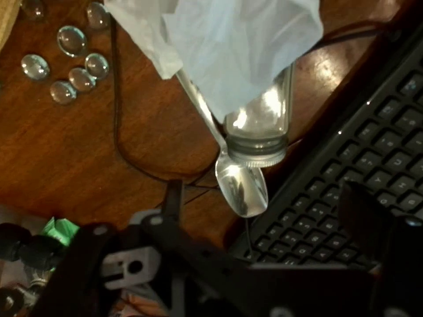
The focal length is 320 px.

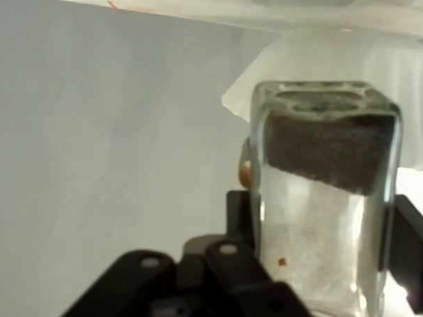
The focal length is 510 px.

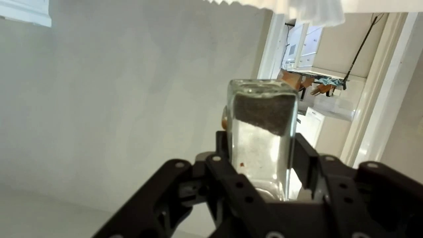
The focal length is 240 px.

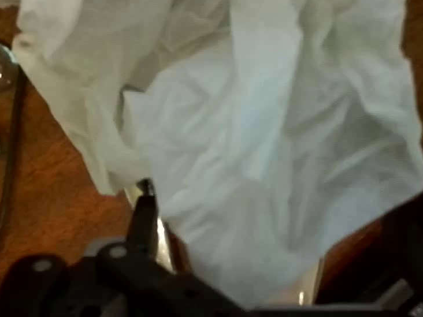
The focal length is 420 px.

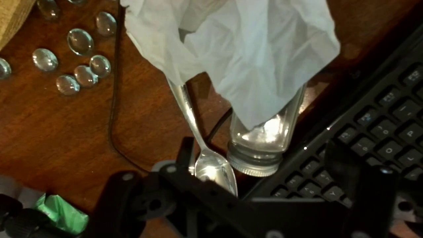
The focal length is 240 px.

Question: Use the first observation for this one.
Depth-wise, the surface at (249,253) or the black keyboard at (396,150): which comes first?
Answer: The black keyboard at (396,150) is closer.

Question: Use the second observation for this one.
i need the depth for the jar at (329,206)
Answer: I'd estimate 0.145 m.

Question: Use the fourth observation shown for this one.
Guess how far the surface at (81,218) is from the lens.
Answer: Close to 0.185 m.

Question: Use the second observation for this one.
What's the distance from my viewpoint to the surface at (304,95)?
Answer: I'd say 0.149 m.

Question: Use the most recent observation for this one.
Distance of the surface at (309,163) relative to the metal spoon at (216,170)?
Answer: 0.080 m or so.

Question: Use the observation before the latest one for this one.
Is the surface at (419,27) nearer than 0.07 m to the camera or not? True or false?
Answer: False

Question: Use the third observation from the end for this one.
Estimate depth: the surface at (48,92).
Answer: Close to 1.921 m.

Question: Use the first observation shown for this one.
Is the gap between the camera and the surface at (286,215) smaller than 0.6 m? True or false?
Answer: True

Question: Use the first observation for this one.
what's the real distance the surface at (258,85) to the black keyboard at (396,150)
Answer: I get 0.130 m.

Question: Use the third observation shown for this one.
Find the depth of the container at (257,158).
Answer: About 0.152 m.

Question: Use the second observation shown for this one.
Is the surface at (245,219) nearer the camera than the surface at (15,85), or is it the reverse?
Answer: The closer one is the surface at (245,219).

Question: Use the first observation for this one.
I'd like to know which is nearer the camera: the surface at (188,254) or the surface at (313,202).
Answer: The surface at (188,254) is in front.

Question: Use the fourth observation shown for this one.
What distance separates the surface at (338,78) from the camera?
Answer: Maybe 0.113 m.

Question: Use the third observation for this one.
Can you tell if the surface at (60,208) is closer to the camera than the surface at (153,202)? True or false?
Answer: False

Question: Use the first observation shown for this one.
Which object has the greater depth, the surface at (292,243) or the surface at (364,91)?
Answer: The surface at (292,243) is the more distant one.

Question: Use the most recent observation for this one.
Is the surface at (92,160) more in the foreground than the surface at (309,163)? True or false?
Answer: False

